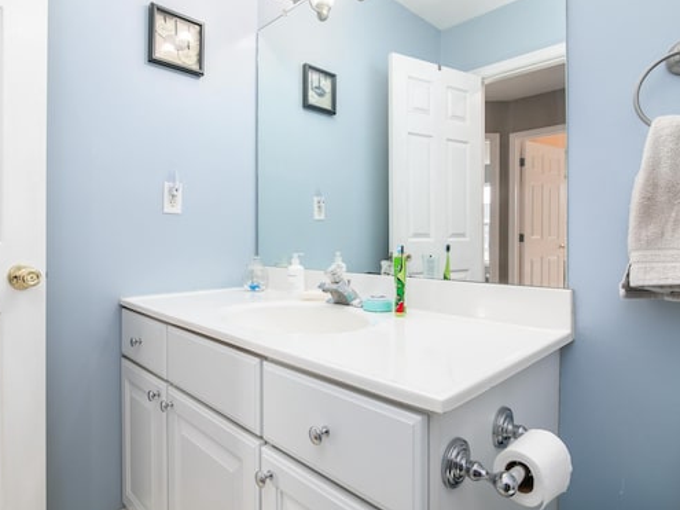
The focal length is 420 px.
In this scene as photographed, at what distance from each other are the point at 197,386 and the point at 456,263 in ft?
2.60

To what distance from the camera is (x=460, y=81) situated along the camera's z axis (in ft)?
4.00

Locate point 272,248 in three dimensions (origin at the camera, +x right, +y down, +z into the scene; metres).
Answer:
(-0.29, -0.03, 1.81)

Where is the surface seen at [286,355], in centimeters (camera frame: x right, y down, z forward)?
(-10, 19, 81)

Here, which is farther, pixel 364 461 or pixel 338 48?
pixel 338 48

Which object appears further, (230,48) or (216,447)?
(230,48)

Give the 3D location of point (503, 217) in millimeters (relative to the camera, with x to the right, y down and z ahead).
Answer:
(445, -103, 1153)

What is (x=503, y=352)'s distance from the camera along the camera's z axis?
83cm

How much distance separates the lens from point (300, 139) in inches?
68.4

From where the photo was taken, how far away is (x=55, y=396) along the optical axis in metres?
1.32

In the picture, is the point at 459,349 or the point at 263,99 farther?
the point at 263,99

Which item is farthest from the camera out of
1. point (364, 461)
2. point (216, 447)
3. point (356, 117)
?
point (356, 117)

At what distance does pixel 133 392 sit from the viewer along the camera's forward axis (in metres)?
1.40

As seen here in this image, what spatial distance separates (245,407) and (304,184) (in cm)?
102

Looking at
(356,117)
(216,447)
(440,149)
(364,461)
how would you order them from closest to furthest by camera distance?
(364,461)
(216,447)
(440,149)
(356,117)

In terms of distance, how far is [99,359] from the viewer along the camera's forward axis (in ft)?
4.63

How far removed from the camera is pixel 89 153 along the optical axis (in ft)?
4.42

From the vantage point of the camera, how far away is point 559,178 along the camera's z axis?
103 centimetres

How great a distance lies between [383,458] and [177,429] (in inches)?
29.3

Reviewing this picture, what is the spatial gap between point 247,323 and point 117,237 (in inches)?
21.7

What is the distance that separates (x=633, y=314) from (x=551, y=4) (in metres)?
0.76

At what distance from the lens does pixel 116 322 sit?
1.44m

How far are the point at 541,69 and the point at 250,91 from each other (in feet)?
3.87
